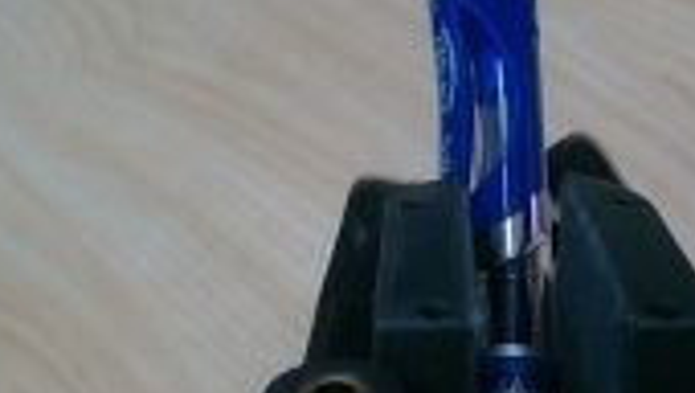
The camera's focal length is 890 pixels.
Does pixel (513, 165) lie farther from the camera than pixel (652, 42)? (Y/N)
N
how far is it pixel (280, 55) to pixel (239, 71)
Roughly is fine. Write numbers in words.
two centimetres
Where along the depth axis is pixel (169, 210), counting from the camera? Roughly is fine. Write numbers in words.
thirty-two centimetres
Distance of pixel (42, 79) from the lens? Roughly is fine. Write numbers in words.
thirty-eight centimetres
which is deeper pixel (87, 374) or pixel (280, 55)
pixel (280, 55)
